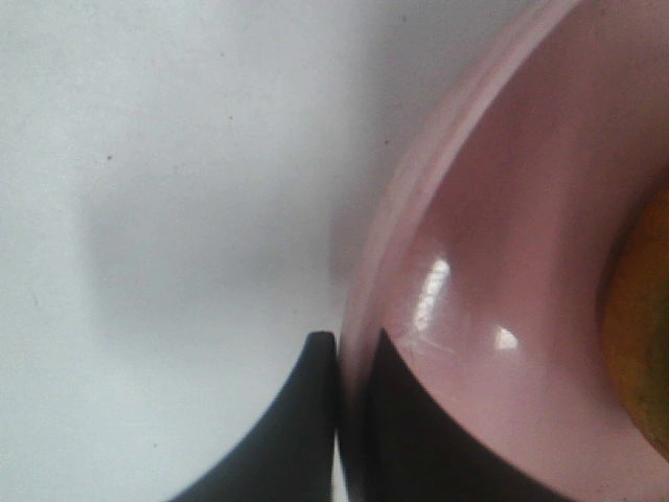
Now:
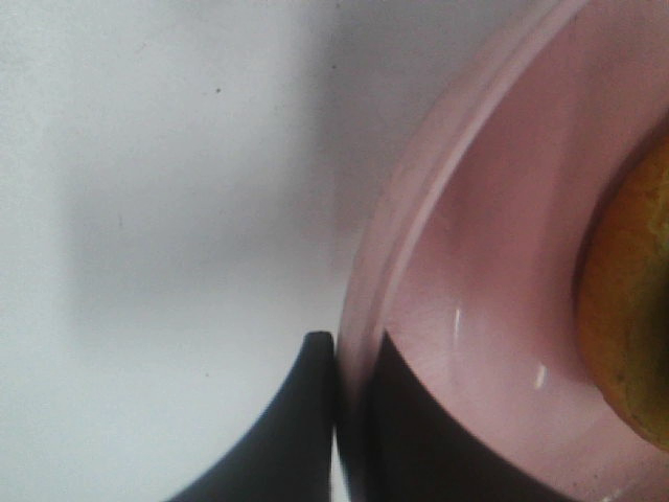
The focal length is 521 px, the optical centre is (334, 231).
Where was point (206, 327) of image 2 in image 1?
[134, 399]
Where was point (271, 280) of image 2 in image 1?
[197, 344]
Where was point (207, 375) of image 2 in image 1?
[145, 448]
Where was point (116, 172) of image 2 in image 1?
[11, 250]
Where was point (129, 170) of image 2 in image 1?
[23, 248]
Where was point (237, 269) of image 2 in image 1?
[158, 336]
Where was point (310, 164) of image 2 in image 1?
[218, 220]
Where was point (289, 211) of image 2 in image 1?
[203, 271]
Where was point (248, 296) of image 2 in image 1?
[174, 363]
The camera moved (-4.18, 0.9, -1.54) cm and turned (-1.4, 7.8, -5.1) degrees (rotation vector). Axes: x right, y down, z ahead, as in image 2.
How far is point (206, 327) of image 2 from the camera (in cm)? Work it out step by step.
Match in image 1: (134, 399)
Lens distortion: small
With the camera's turn undone = (134, 399) rotated by (1.4, -7.8, 5.1) degrees = (35, 373)
Parallax in x = 35 − 206 = -171 px
Pixels from centre = 35 − 334 = -299 px
Depth = (focal length × move right − pixels from centre × move ahead) ÷ parallax = (521 × (-4.18) − (-299) × (-1.54)) ÷ (-171) = (-2177.78 − 460.46) ÷ (-171) = -2638.24 ÷ (-171) = 15.4 cm
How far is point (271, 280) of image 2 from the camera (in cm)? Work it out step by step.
Match in image 1: (197, 344)
Lens distortion: small
With the camera's turn undone = (197, 344) rotated by (1.4, -7.8, 5.1) degrees = (109, 319)
Parallax in x = 109 − 271 = -162 px
Pixels from centre = 109 − 334 = -225 px
Depth = (focal length × move right − pixels from centre × move ahead) ÷ parallax = (521 × (-4.18) − (-225) × (-1.54)) ÷ (-162) = (-2177.78 − 346.5) ÷ (-162) = -2524.28 ÷ (-162) = 15.6 cm
